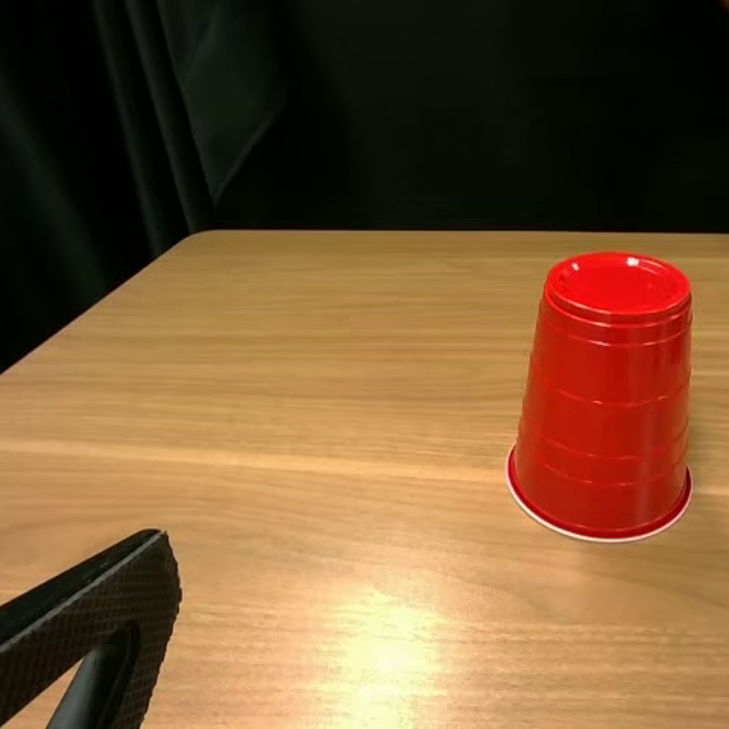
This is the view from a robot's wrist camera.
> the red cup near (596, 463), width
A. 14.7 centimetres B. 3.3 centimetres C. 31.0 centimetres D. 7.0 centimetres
D. 7.0 centimetres
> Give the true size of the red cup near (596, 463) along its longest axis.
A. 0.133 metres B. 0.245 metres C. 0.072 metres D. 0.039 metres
A. 0.133 metres
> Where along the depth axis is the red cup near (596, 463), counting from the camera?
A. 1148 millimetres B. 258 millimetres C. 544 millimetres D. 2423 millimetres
B. 258 millimetres
